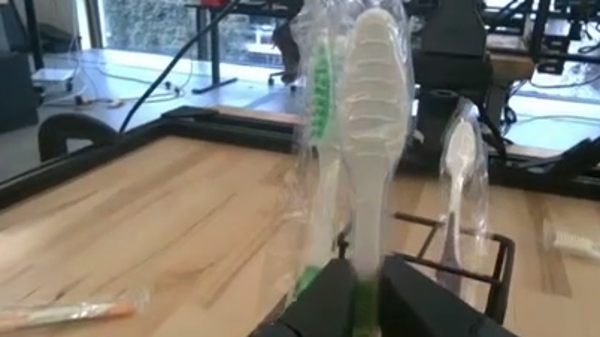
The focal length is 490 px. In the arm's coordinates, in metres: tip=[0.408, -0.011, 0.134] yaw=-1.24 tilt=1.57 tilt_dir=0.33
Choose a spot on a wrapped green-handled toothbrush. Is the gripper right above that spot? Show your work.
Wrapped green-handled toothbrush: at (364, 114)
Where the gripper would land: (368, 276)
Error right in the picture ≈ -0.004 m
Error up in the picture ≈ 0.009 m
Picture right, in the arm's axes = (cos(yaw), sin(yaw)) = (cos(-1.24), sin(-1.24)) = (0.325, -0.946)
Picture up, in the arm's axes = (-sin(yaw), cos(yaw)) = (0.946, 0.325)
Move = error right × picture right + error up × picture up = -0.004 × (0.325, -0.946) + 0.009 × (0.946, 0.325) = (0.007, 0.007) m
New position = tip + move = (0.408, -0.011) + (0.007, 0.007) = (0.415, -0.004) m
Length of the move = √(0.007² + 0.007²) = 0.010 m
Lined up (within 0.02 m)? 0.010 < 0.02, so yes
